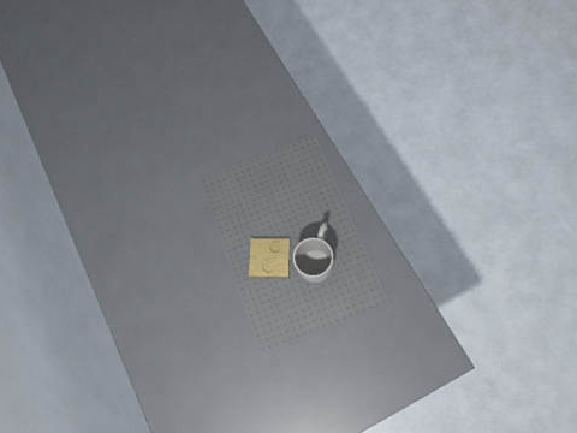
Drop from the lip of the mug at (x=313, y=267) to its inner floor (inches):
3
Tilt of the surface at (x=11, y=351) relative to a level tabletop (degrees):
90
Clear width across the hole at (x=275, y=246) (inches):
1
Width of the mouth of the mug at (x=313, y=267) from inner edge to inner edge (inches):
3
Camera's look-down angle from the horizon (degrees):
73
